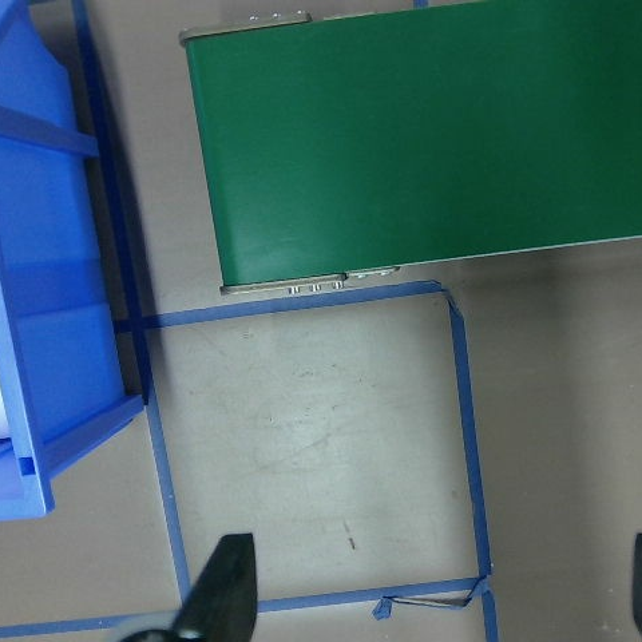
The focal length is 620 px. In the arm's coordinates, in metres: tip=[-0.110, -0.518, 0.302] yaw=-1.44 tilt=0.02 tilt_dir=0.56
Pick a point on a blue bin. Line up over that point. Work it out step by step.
Blue bin: pixel (48, 400)
Where the gripper would land: (426, 362)
Error right in the image ≈ -0.226 m
Error up in the image ≈ -0.003 m
Image right, in the arm's axes = (cos(yaw), sin(yaw)) = (cos(-1.44), sin(-1.44)) = (0.130, -0.991)
Image up, in the arm's axes = (-sin(yaw), cos(yaw)) = (0.991, 0.130)
Move = error right × image right + error up × image up = -0.226 × (0.130, -0.991) + (-0.003) × (0.991, 0.130) = (-0.032, 0.224) m
Target = tip + move = (-0.110, -0.518) + (-0.032, 0.224) = (-0.142, -0.294) m
Length of the move = √((-0.032)² + 0.224²) = 0.226 m
Lined up before moving (within 0.02 m)? 0.226 ≥ 0.02, so no
